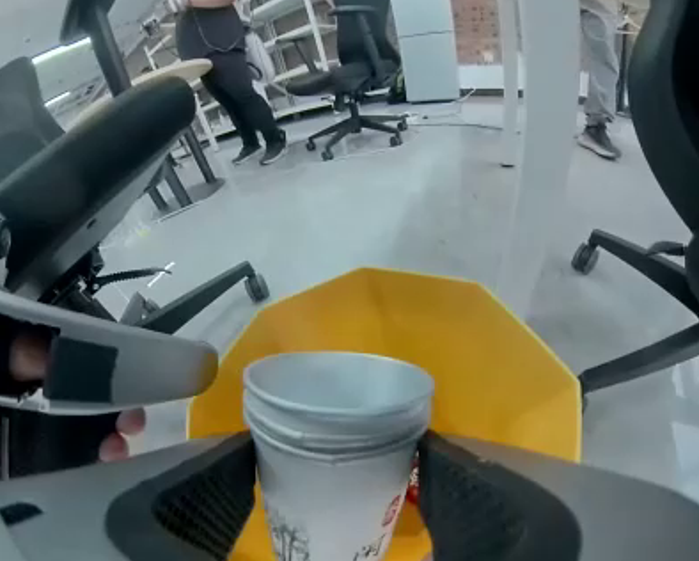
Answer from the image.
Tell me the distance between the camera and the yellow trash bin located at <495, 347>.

That's 178 millimetres.

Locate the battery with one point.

I'd need a view that shows the battery, and this one doesn't.

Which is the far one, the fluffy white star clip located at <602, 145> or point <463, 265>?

I don't see the fluffy white star clip anywhere in the frame.

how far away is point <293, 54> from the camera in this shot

About 2833 millimetres from the camera.

